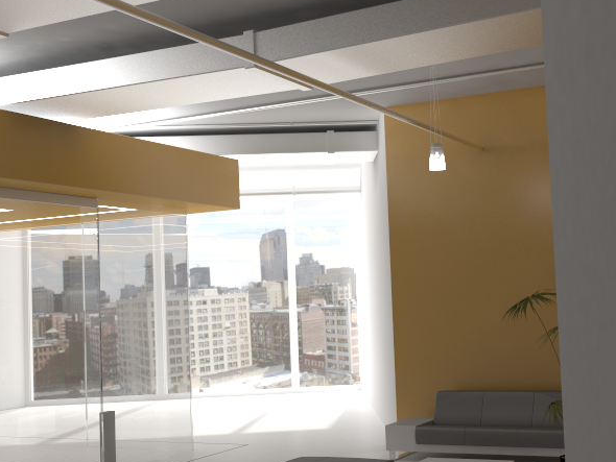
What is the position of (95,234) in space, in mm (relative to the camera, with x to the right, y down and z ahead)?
(-2533, 40, 11337)

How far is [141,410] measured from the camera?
11796 millimetres

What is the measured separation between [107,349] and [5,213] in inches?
84.8

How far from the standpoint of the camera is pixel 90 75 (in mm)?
9124

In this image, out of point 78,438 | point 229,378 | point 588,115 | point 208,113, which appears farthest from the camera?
point 229,378

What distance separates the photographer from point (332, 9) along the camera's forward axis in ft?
27.0

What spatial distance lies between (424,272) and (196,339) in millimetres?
9249

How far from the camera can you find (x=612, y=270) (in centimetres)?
337

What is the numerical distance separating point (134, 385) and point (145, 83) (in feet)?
14.6

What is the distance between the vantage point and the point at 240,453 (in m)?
12.2

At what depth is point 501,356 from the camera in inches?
449

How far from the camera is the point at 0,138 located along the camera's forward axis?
9.53 m

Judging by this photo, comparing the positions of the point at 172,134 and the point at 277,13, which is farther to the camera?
the point at 172,134

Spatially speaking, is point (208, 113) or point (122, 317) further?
point (208, 113)

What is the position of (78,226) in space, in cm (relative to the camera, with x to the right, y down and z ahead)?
(-267, -5, 1110)

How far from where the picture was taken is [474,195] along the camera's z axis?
11.7 meters

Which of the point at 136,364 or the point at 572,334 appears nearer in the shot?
the point at 572,334

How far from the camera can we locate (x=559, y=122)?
402 centimetres

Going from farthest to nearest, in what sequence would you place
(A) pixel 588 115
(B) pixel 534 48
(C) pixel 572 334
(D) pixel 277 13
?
(B) pixel 534 48 → (D) pixel 277 13 → (C) pixel 572 334 → (A) pixel 588 115

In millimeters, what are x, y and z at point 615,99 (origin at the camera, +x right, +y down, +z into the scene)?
(1111, -476, 3278)

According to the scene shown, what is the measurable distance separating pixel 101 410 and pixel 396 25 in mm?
6179

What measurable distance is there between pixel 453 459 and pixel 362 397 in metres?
8.49

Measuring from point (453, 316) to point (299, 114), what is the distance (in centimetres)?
347
